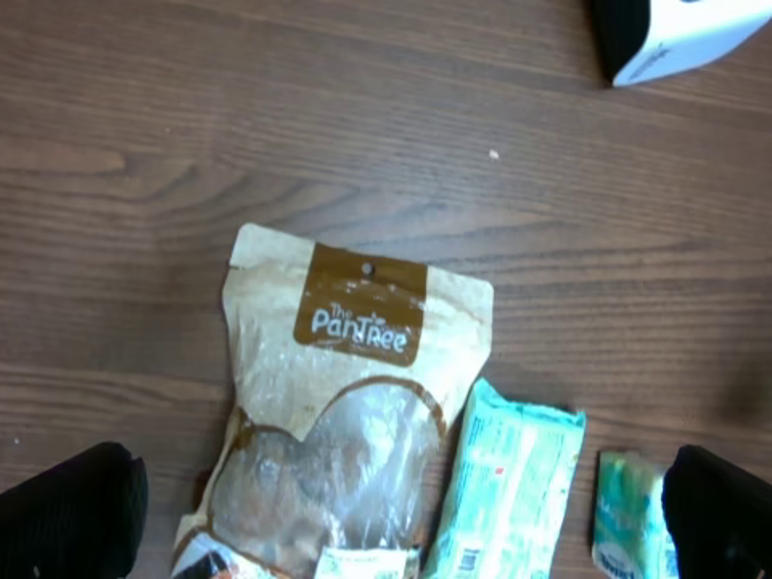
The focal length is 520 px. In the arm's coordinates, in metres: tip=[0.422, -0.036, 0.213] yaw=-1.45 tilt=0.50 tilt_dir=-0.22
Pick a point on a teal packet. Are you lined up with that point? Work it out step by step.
Teal packet: at (505, 504)
Going straight down, the gripper lands at: (321, 357)
Gap right in the picture ≈ 0.110 m
Gap up in the picture ≈ -0.089 m
Picture right, in the arm's axes = (cos(yaw), sin(yaw)) = (cos(-1.45), sin(-1.45)) = (0.121, -0.993)
Picture up, in the arm's axes = (-sin(yaw), cos(yaw)) = (0.993, 0.121)
Move = gap right × picture right + gap up × picture up = 0.110 × (0.121, -0.993) + (-0.089) × (0.993, 0.121) = (-0.075, -0.120) m
Target = tip + move = (0.422, -0.036) + (-0.075, -0.120) = (0.347, -0.156) m
Length of the move = √((-0.075)² + (-0.120)²) = 0.142 m
Lined up (within 0.02 m)? 0.142 ≥ 0.02, so no
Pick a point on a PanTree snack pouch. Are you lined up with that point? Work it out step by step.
PanTree snack pouch: at (359, 328)
Going straight down, the gripper lands at: (321, 357)
Gap right in the picture ≈ 0.021 m
Gap up in the picture ≈ 0.015 m
Picture right, in the arm's axes = (cos(yaw), sin(yaw)) = (cos(-1.45), sin(-1.45)) = (0.121, -0.993)
Picture up, in the arm's axes = (-sin(yaw), cos(yaw)) = (0.993, 0.121)
Move = gap right × picture right + gap up × picture up = 0.021 × (0.121, -0.993) + 0.015 × (0.993, 0.121) = (0.017, -0.019) m
Target = tip + move = (0.422, -0.036) + (0.017, -0.019) = (0.439, -0.055) m
Length of the move = √(0.017² + (-0.019)²) = 0.025 m
Lined up (within 0.02 m)? 0.025 ≥ 0.02, so no
